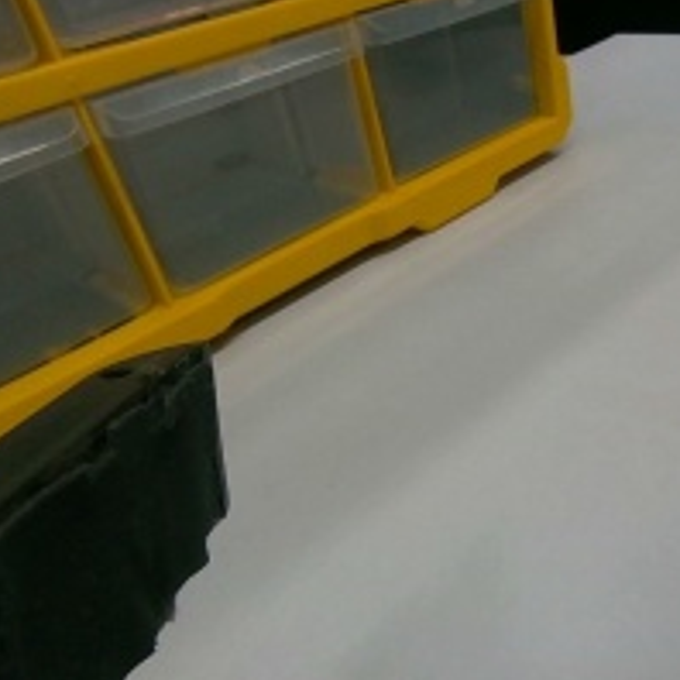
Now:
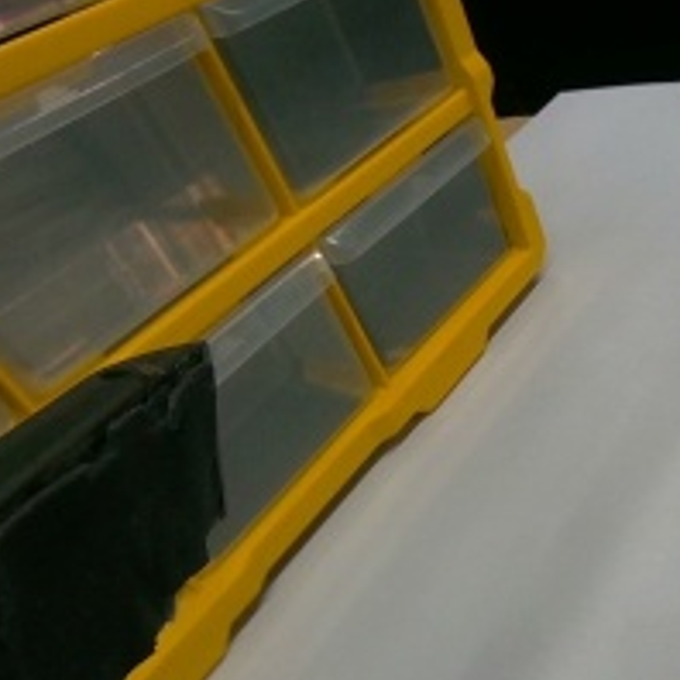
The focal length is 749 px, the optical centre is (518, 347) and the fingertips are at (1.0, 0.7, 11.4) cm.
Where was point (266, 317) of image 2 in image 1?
[288, 62]
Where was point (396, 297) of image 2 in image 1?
[418, 112]
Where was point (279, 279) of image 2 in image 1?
[307, 34]
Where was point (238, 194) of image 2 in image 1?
out of view
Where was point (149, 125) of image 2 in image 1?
out of view
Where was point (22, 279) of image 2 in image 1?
out of view
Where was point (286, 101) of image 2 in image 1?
out of view
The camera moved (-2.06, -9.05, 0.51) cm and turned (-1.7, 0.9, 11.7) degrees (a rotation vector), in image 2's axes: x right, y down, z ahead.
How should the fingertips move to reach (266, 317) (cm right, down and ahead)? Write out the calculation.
Match in image 1: (288, 62)
Lens distortion: small
Corrected for the turn = (288, 62) rotated by (1.7, -0.9, -11.7) degrees = (216, 90)
Parallax in y = 90 - 317 = -227 px
Pixels from centre = 90 - 347 = -257 px
Depth = (focal length * move down - pixels from centre * move ahead) / parallax = (749 * (-9.05) - (-257) * 0.51) / (-227) = (-6778.45 - (-131.07)) / (-227) = -6647.38 / (-227) = 29.3 cm
Right of the camera = (x - centre x) * depth / focal length = (266 - 518) * 29.3 / 749 = -9.9 cm
Down from the camera = (y - centre y) * depth / focal length = (317 - 347) * 29.3 / 749 = -1.2 cm
From the fingertips = (right, down, depth) - fingertips = (-9.9, -1.2, 29.3) - (1.0, 0.7, 11.4) = (-10.9, -1.9, 17.9) cm
Would closing now pinch that exact spot? no
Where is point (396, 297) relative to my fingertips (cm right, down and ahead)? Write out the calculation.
Match in image 1: (418, 112)
Lens distortion: small
Corrected for the turn = (418, 112) rotated by (1.7, -0.9, -11.7) degrees = (357, 114)
Parallax in y = 114 - 297 = -183 px
Pixels from centre = 114 - 347 = -233 px
Depth = (focal length * move down - pixels from centre * move ahead) / parallax = (749 * (-9.05) - (-233) * 0.51) / (-183) = (-6778.45 - (-118.83)) / (-183) = -6659.62 / (-183) = 36.4 cm
Right of the camera = (x - centre x) * depth / focal length = (396 - 518) * 36.4 / 749 = -5.9 cm
Down from the camera = (y - centre y) * depth / focal length = (297 - 347) * 36.4 / 749 = -2.4 cm
From the fingertips = (right, down, depth) - fingertips = (-5.9, -2.4, 36.4) - (1.0, 0.7, 11.4) = (-6.9, -3.1, 25.0) cm
Would closing now pinch that exact spot? no
